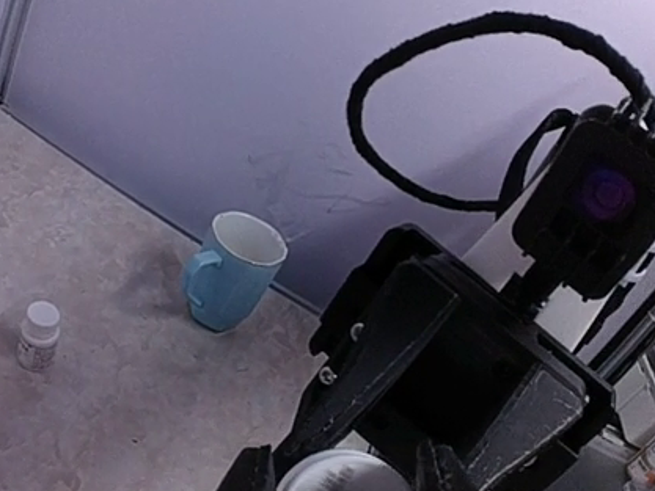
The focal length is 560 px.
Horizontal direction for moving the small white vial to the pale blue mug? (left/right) right
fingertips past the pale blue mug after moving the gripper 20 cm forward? no
